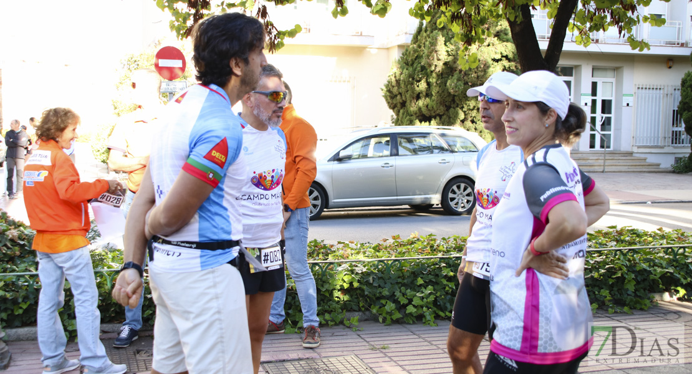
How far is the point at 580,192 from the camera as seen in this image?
80.0 inches

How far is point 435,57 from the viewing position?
18422 millimetres

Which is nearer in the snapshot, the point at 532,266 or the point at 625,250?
the point at 532,266

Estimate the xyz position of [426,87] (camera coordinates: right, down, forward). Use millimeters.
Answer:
(2678, -3299, 18891)

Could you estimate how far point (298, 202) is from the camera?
13.8ft

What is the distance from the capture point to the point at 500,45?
1788 centimetres

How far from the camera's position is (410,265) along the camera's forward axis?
5.13 meters

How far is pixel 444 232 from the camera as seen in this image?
9.93 metres

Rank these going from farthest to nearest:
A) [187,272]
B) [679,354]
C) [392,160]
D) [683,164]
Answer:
[683,164]
[392,160]
[679,354]
[187,272]

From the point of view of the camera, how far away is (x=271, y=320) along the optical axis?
449 centimetres

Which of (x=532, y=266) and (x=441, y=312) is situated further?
(x=441, y=312)

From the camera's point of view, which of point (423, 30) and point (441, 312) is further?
point (423, 30)

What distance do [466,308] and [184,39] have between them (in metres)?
4.07

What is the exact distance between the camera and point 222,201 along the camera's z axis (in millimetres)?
1963

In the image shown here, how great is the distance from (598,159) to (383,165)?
15.0 metres

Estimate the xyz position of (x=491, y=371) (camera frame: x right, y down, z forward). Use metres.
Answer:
(0.52, 0.66, 2.04)

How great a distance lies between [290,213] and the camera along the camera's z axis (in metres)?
4.13

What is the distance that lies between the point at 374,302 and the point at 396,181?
6.54m

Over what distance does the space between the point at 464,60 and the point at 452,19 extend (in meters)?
0.65

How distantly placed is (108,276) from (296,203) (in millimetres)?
1733

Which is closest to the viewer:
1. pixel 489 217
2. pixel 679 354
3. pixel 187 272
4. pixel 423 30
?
pixel 187 272

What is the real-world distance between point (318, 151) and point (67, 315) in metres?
7.58

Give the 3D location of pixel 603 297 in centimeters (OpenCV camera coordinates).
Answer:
(239, 102, 528)
